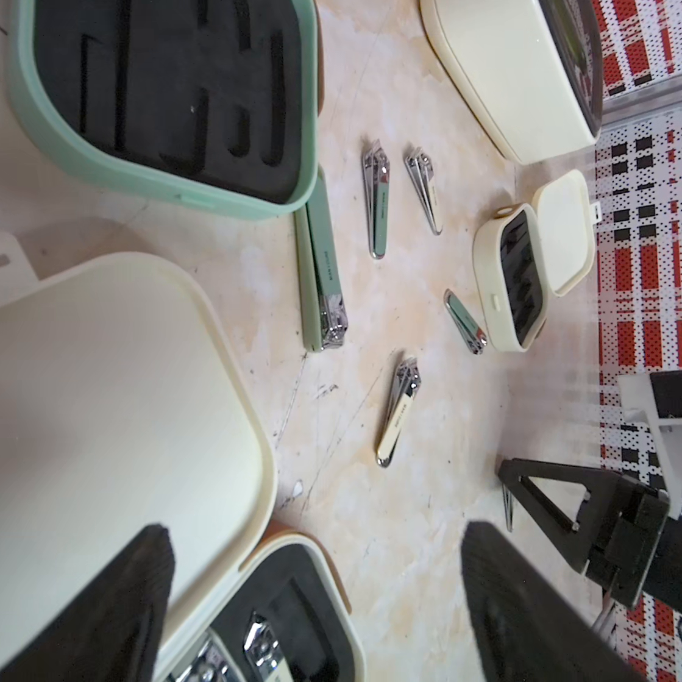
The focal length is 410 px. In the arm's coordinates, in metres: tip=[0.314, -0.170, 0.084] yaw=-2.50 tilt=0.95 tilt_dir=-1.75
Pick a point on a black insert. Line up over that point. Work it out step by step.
Black insert: at (165, 33)
Spot straight below the gripper: (170, 485)
Offset right in the image ~ -0.016 m
Offset up in the image ~ 0.143 m
Image right, in the arm's axes = (cos(yaw), sin(yaw)) = (cos(-2.50), sin(-2.50)) = (-0.801, -0.598)
Image up, in the arm's axes = (-sin(yaw), cos(yaw)) = (0.598, -0.801)
Move = offset right * image right + offset up * image up = -0.016 * (-0.801, -0.598) + 0.143 * (0.598, -0.801) = (0.098, -0.105) m
Goal = tip + move = (0.314, -0.170) + (0.098, -0.105) = (0.412, -0.275) m
Length of the move = sqrt(0.098**2 + (-0.105)**2) = 0.144 m
Lined up before the move (within 0.02 m)? 0.144 >= 0.02, so no
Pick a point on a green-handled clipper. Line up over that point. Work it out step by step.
Green-handled clipper: at (323, 309)
Spot straight below the gripper: (170, 485)
Offset right in the image ~ 0.066 m
Offset up in the image ~ 0.062 m
Image right, in the arm's axes = (cos(yaw), sin(yaw)) = (cos(-2.50), sin(-2.50)) = (-0.801, -0.598)
Image up, in the arm's axes = (-sin(yaw), cos(yaw)) = (0.598, -0.801)
Move = offset right * image right + offset up * image up = 0.066 * (-0.801, -0.598) + 0.062 * (0.598, -0.801) = (-0.016, -0.089) m
Goal = tip + move = (0.314, -0.170) + (-0.016, -0.089) = (0.298, -0.259) m
Length of the move = sqrt((-0.016)**2 + (-0.089)**2) = 0.090 m
Lined up before the move (within 0.02 m)? 0.090 >= 0.02, so no
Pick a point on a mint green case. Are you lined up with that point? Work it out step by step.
Mint green case: at (104, 170)
Spot straight below the gripper: (170, 485)
Offset right in the image ~ -0.033 m
Offset up in the image ~ 0.091 m
Image right, in the arm's axes = (cos(yaw), sin(yaw)) = (cos(-2.50), sin(-2.50)) = (-0.801, -0.598)
Image up, in the arm's axes = (-sin(yaw), cos(yaw)) = (0.598, -0.801)
Move = offset right * image right + offset up * image up = -0.033 * (-0.801, -0.598) + 0.091 * (0.598, -0.801) = (0.081, -0.053) m
Goal = tip + move = (0.314, -0.170) + (0.081, -0.053) = (0.395, -0.223) m
Length of the move = sqrt(0.081**2 + (-0.053)**2) = 0.097 m
Lined up (within 0.02 m)? 0.097 >= 0.02, so no
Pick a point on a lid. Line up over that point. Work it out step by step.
Lid: at (567, 216)
Spot straight below the gripper: (170, 485)
Offset right in the image ~ 0.409 m
Offset up in the image ~ 0.183 m
Image right, in the arm's axes = (cos(yaw), sin(yaw)) = (cos(-2.50), sin(-2.50)) = (-0.801, -0.598)
Image up, in the arm's axes = (-sin(yaw), cos(yaw)) = (0.598, -0.801)
Move = offset right * image right + offset up * image up = 0.409 * (-0.801, -0.598) + 0.183 * (0.598, -0.801) = (-0.218, -0.391) m
Goal = tip + move = (0.314, -0.170) + (-0.218, -0.391) = (0.096, -0.561) m
Length of the move = sqrt((-0.218)**2 + (-0.391)**2) = 0.448 m
Lined up before the move (within 0.02 m)? 0.448 >= 0.02, so no
